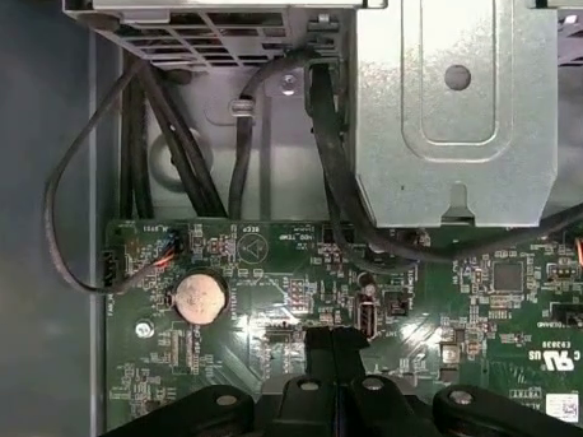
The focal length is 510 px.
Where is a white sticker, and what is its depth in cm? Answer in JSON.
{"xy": [561, 405], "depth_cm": 20.1}
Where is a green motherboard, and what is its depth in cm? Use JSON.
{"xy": [519, 322], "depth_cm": 20.2}
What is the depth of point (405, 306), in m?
0.199
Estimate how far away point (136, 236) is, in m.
0.205
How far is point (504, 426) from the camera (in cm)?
9.8
